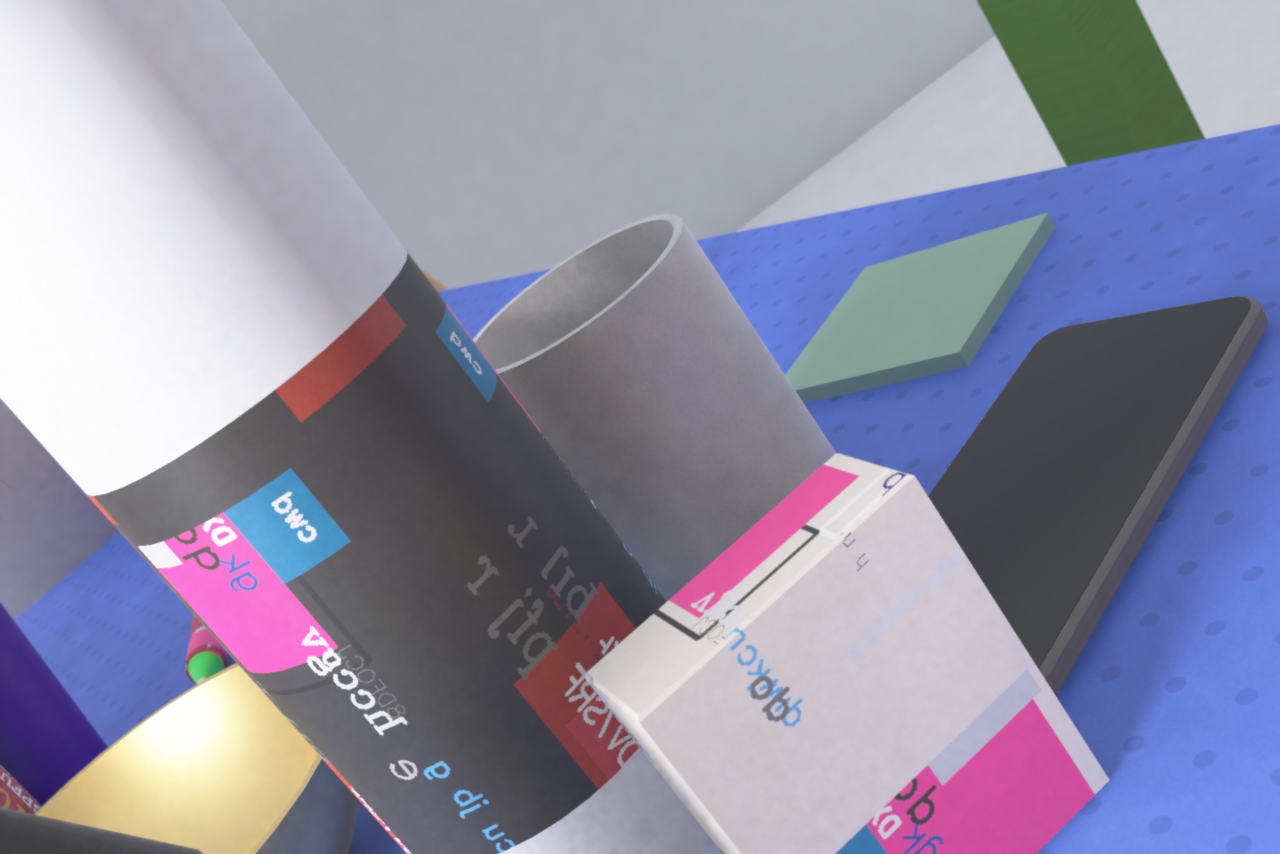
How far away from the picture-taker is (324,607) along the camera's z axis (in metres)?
0.310

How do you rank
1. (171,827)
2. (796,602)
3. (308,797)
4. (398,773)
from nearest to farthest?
(796,602), (398,773), (308,797), (171,827)

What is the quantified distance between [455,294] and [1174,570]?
746 millimetres

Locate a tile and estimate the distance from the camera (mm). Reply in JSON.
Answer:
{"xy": [918, 312], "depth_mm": 535}

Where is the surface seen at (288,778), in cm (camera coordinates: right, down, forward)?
(-11.7, 11.7, 49.9)

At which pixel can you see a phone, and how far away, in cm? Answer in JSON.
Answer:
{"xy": [1088, 462], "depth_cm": 38.8}

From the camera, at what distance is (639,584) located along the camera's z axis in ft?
1.163

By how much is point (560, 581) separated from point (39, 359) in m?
0.116

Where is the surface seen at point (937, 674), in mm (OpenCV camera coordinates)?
(56, 47, 283)

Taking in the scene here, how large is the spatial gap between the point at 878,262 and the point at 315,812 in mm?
330

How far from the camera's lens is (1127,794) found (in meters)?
0.298

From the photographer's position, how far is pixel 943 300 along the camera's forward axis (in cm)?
53.1

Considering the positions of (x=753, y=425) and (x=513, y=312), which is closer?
(x=753, y=425)

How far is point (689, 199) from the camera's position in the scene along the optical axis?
3209 millimetres

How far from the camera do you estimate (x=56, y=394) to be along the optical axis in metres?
0.294

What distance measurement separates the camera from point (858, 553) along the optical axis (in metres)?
0.273

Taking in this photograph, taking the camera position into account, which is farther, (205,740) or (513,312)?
(205,740)

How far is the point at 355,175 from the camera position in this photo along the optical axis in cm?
300.1
